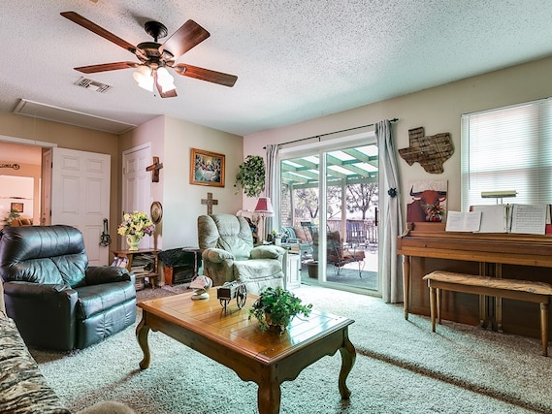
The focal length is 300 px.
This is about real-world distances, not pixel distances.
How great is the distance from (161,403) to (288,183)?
392 cm

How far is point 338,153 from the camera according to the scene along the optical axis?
4.64 meters

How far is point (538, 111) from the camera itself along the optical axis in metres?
2.96

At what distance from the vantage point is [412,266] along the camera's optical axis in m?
3.46

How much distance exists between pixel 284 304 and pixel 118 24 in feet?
8.18

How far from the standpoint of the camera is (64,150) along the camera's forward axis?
4.90 meters

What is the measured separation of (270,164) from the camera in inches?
204

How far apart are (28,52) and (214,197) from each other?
307 cm

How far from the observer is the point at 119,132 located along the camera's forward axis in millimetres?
5579

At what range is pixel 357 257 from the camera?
14.8ft

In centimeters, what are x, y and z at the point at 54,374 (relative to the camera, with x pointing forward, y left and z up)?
(198, 148, -112)

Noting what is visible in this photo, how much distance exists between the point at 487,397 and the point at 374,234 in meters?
2.50

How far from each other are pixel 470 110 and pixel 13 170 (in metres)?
10.00

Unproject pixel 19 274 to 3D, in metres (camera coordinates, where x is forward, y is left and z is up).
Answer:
(2.49, 2.15, -0.57)

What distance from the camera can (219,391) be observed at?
6.04ft

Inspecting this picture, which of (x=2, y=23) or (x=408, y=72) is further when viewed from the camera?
(x=408, y=72)

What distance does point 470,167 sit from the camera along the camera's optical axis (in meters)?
3.33

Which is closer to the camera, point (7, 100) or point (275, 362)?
point (275, 362)

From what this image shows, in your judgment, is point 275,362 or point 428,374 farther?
point 428,374

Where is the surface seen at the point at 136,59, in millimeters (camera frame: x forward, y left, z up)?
(2976, 1394, 1470)

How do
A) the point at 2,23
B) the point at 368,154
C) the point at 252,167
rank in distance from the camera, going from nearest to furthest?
the point at 2,23, the point at 368,154, the point at 252,167

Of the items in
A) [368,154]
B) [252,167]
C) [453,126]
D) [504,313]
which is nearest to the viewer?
[504,313]

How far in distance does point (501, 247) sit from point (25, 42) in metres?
4.55
